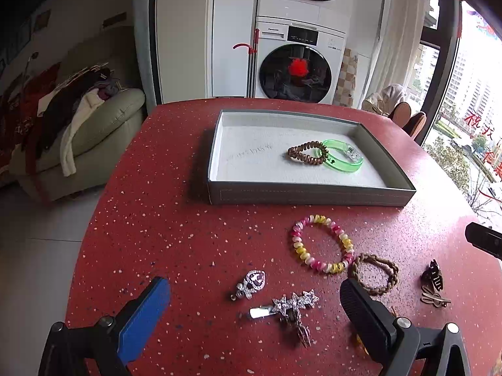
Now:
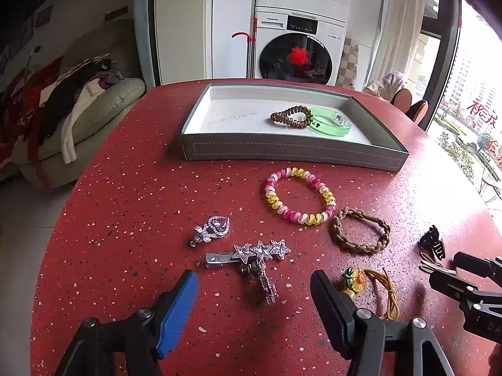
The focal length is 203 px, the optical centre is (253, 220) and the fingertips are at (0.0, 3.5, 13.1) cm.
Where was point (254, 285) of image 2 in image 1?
[291, 331]
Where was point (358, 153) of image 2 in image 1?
[372, 195]
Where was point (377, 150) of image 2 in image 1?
[389, 191]
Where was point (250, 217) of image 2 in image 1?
[281, 268]
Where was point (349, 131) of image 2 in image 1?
[361, 166]
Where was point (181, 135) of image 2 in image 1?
[208, 182]
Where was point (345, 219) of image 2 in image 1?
[362, 264]
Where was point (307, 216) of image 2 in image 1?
[331, 265]
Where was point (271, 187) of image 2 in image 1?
[298, 237]
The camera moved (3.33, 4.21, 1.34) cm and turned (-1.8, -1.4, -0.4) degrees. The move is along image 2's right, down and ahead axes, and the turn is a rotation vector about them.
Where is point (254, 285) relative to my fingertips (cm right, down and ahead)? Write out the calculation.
Match in image 1: (291, 331)
Lens distortion: too large to triangulate
Estimated depth ≈ 13.7 cm
Right of the camera ≈ 0.1 cm
Down from the camera ≈ 4.6 cm
From the fingertips = (right, down, depth) - fingertips = (0.1, 4.6, 13.7) - (0.0, 3.5, 13.1) = (0.1, 1.1, 0.6) cm
Would closing now pinch that exact spot? maybe
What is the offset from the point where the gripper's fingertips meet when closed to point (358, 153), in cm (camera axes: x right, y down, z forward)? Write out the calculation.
Match in image 1: (372, 195)
Lens distortion: too large to triangulate
Estimated depth ≈ 20.9 cm
Right of the camera ≈ 12.4 cm
Down from the camera ≈ -7.9 cm
From the fingertips = (right, down, depth) - fingertips = (12.4, -7.9, 20.9) - (0.0, 3.5, 13.1) = (12.4, -11.4, 7.8) cm
Would closing now pinch that exact spot? no
